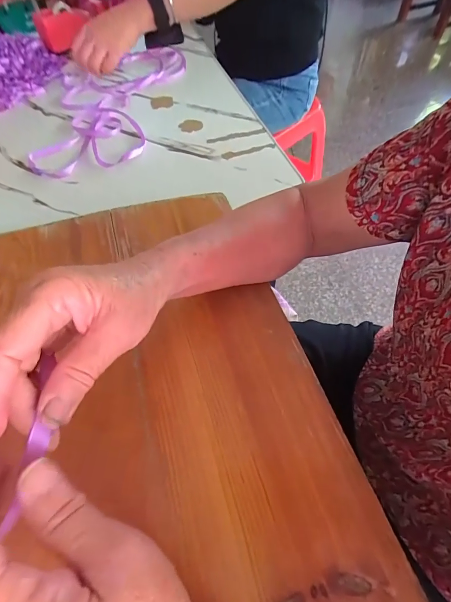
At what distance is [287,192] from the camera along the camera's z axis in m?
0.361

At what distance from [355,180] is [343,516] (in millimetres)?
261

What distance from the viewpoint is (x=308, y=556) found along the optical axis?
0.226 metres

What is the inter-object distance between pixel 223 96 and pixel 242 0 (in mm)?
173

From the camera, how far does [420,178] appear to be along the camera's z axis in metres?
0.250

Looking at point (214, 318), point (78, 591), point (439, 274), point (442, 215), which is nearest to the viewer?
point (78, 591)

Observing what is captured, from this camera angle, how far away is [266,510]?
9.37 inches

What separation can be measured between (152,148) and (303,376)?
44.4 centimetres

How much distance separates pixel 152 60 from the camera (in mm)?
755

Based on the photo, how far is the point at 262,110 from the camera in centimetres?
95.4

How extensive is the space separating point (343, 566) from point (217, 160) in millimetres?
520

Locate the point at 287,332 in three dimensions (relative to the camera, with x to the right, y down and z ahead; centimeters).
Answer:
(5.9, 3.0, 32.4)

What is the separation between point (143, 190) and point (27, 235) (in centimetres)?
21.6

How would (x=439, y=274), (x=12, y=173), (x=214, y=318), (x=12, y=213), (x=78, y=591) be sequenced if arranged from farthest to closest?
1. (x=12, y=173)
2. (x=12, y=213)
3. (x=214, y=318)
4. (x=439, y=274)
5. (x=78, y=591)

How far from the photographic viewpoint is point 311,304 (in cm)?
123.8

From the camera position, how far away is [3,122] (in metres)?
0.613

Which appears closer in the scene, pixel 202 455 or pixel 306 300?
pixel 202 455

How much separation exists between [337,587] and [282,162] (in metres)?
0.508

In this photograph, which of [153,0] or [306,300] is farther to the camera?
[306,300]

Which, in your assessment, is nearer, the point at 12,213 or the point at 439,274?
the point at 439,274

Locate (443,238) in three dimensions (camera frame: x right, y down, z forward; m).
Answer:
(0.162, -0.046, 0.256)

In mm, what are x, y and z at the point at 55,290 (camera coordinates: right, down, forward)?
(-89, -6, 180)

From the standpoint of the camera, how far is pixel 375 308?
48.08 inches
